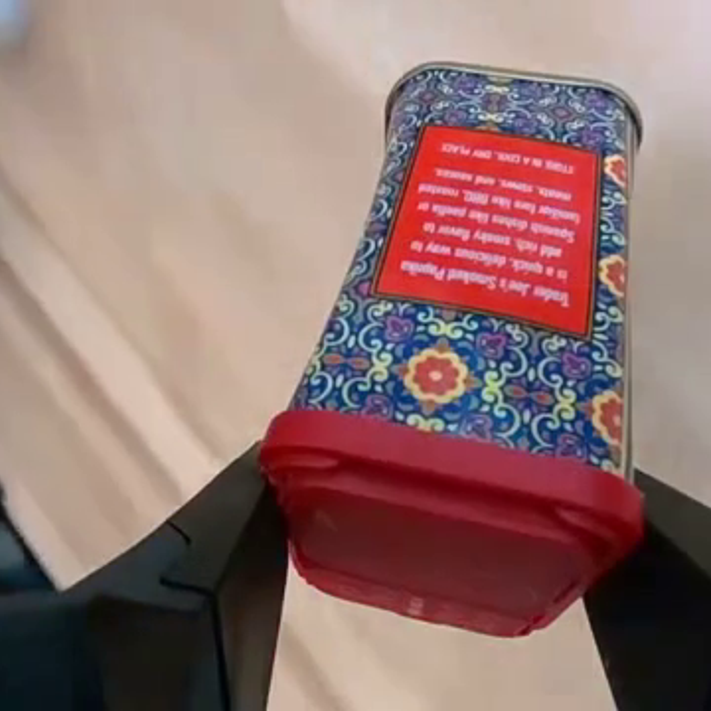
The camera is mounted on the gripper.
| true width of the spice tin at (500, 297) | 4 cm. |
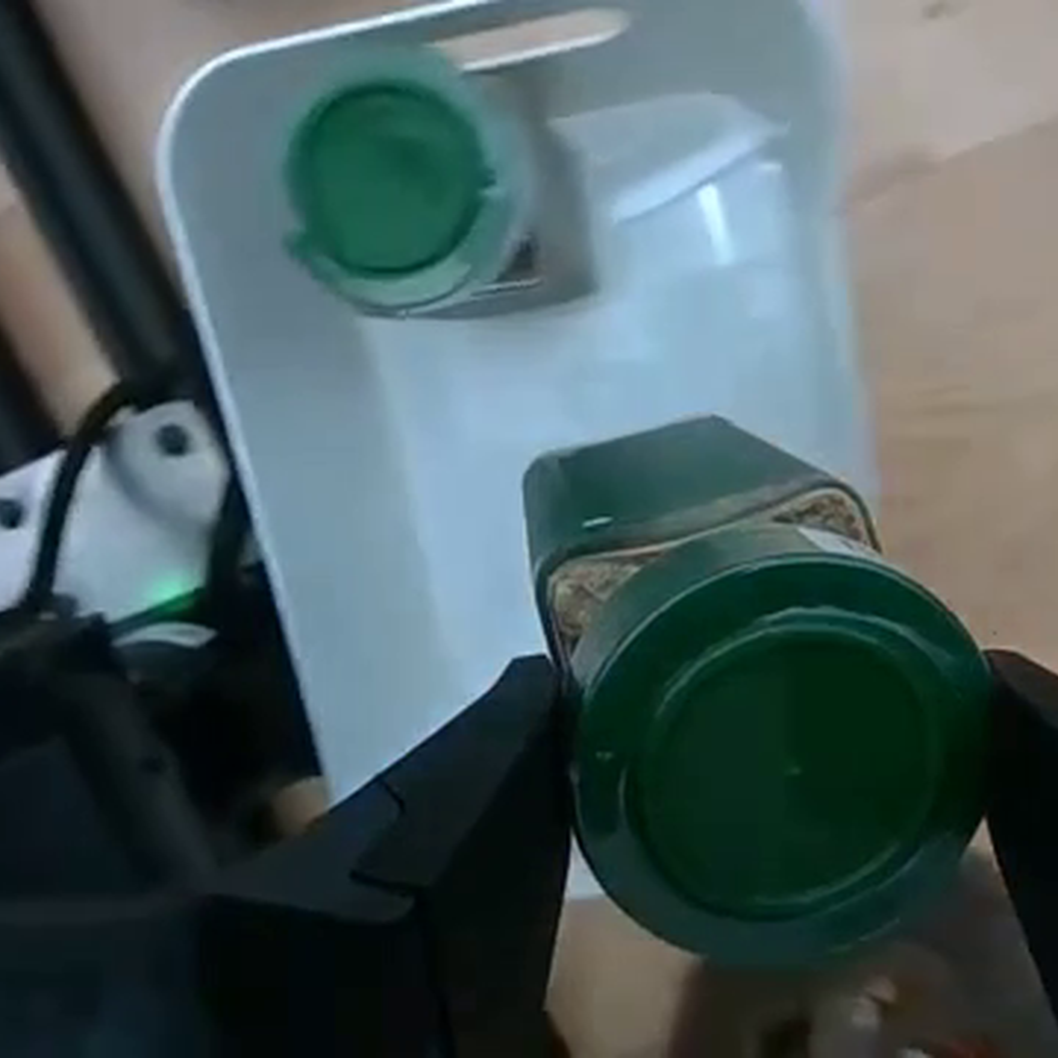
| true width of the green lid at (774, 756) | 4 cm. |
